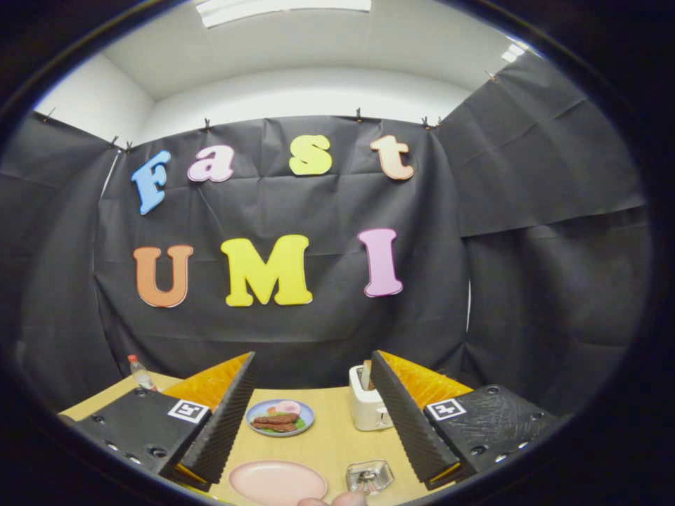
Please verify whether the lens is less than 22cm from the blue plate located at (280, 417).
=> No
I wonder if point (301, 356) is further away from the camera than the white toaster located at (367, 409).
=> Yes
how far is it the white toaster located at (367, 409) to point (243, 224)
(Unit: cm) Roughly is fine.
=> 85cm
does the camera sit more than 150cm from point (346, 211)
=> No
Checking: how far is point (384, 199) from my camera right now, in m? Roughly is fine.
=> 0.98m
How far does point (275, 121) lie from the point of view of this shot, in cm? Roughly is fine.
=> 97cm
